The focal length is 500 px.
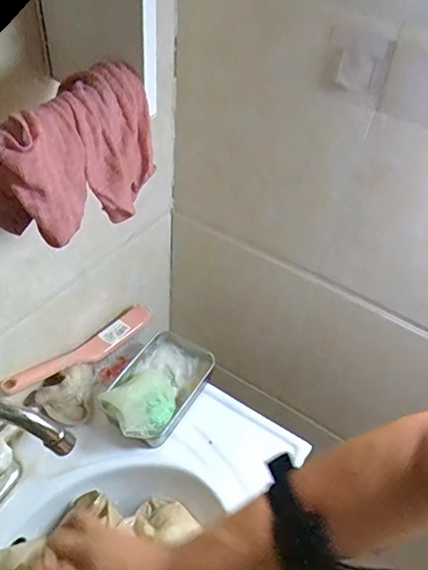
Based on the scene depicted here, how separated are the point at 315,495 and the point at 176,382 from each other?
366 millimetres

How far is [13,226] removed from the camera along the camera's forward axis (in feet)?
1.220

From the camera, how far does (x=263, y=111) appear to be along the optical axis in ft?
1.851

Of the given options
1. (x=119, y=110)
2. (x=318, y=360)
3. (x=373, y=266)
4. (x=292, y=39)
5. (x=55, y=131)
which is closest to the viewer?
(x=55, y=131)

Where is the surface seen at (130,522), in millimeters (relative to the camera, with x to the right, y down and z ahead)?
(-91, 261, 523)

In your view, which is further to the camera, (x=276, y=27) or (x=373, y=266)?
(x=373, y=266)

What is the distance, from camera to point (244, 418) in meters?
0.641

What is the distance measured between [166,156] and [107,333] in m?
0.250

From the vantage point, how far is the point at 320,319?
70.4cm

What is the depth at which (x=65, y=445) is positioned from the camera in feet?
1.413

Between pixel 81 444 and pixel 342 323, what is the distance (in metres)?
0.385

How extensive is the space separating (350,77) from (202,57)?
0.565 ft

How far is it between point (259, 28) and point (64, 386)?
0.462 metres

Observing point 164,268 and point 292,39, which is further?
point 164,268

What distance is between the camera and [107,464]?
0.600 meters

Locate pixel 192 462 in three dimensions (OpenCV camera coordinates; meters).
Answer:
(-0.027, 0.222, 0.601)

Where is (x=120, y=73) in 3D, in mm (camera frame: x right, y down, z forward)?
(-68, -153, 378)

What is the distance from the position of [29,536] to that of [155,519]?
0.148m

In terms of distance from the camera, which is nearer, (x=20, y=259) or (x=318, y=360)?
(x=20, y=259)

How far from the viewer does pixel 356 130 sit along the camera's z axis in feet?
1.641

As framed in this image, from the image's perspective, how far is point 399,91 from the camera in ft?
1.671

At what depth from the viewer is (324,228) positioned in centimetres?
60.7

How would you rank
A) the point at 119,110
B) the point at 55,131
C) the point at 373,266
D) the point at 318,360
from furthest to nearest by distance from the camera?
the point at 318,360
the point at 373,266
the point at 119,110
the point at 55,131
